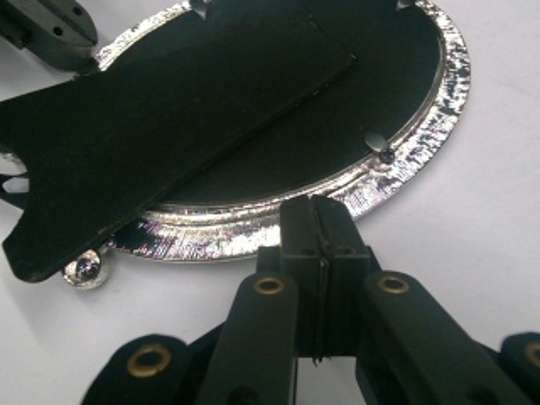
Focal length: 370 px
Input: How far back from the lens is the small silver knob near <85, 269>?
Output: About 10.3 cm.
Input: Is it point <56, 260> or point <522, 208> that's farther from the camera?
Output: Point <522, 208>.
Input: The black easel stand near <149, 134> is how far from the camera?
Output: About 10.1 cm.
Input: Which sits closer to the camera, point <179, 54> or point <193, 232>, in this frame?
Output: Point <193, 232>.
Input: If I'm looking through this camera, how far away is point <235, 176>?
Output: About 9.8 cm.
Input: Could you tell me how far apart point <198, 169> and the small silver knob near <85, 269> really are?
Output: About 4.3 cm.
Input: What's the depth of point <198, 169> in this frame?
Output: About 9.6 cm.
Input: From the camera, how far is point <449, 103>?
Output: About 11.6 cm.
